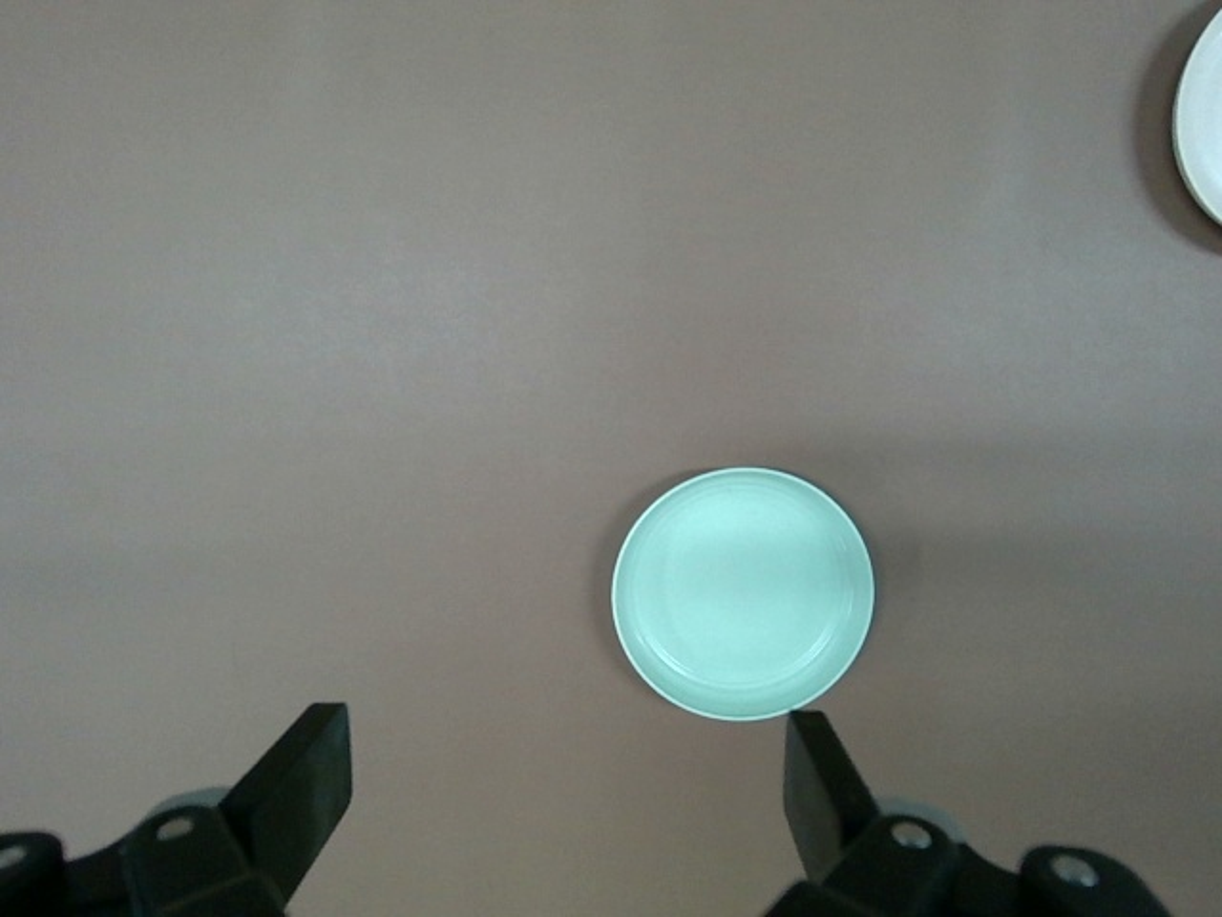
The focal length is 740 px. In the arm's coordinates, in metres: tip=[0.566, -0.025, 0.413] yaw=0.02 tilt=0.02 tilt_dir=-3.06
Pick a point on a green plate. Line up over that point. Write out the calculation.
Green plate: pixel (745, 577)
Going straight down, the gripper lands at: (613, 498)
Gap right in the image ≈ 0.103 m
Gap up in the image ≈ -0.064 m
Image right, in the arm's axes = (cos(yaw), sin(yaw)) = (cos(0.02), sin(0.02)) = (1.000, 0.020)
Image up, in the arm's axes = (-sin(yaw), cos(yaw)) = (-0.020, 1.000)
Move = gap right * image right + gap up * image up = 0.103 * (1.000, 0.020) + (-0.064) * (-0.020, 1.000) = (0.104, -0.062) m
New position = tip + move = (0.566, -0.025) + (0.104, -0.062) = (0.670, -0.087) m
Distance to move = sqrt(0.104^2 + (-0.062)^2) = 0.121 m
Already lined up (within 0.02 m)? 0.121 >= 0.02, so no
